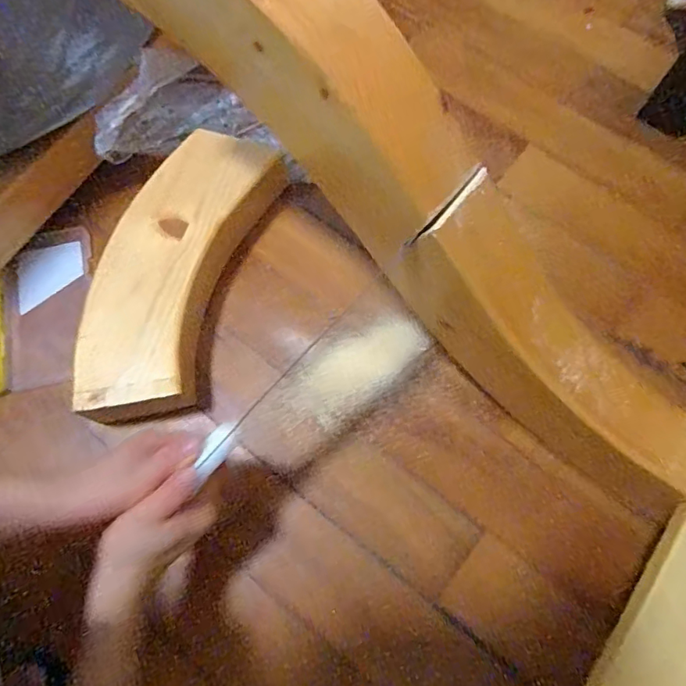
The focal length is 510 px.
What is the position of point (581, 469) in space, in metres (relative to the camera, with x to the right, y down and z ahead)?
(0.249, 0.132, 0.533)

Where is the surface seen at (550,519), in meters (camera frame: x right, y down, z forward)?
(0.213, 0.182, 0.525)

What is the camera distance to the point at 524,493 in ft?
1.792

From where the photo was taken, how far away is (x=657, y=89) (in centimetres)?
70.8

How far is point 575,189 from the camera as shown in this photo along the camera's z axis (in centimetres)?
66.0

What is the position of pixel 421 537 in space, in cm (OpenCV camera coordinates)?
(8.0, 19.9, 52.4)

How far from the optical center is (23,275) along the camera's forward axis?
1.964 feet

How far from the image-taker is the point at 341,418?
56.3cm

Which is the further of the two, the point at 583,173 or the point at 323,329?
the point at 583,173

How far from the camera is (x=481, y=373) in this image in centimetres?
58.1

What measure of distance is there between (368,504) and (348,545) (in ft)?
0.149

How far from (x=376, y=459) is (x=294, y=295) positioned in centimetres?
21.5

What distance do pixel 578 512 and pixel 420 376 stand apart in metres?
0.212

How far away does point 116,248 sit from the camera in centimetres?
55.1

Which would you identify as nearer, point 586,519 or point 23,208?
point 586,519

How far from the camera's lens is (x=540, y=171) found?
26.36 inches

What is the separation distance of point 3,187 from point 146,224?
0.152m

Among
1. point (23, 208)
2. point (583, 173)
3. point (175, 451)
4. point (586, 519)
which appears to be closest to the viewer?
point (175, 451)

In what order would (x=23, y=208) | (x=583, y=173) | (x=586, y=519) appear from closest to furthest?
(x=586, y=519)
(x=23, y=208)
(x=583, y=173)

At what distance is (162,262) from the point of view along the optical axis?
54.5cm

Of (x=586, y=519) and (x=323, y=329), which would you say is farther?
(x=323, y=329)

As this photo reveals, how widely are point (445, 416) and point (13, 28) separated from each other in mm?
570

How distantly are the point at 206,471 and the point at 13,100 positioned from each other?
0.408 meters
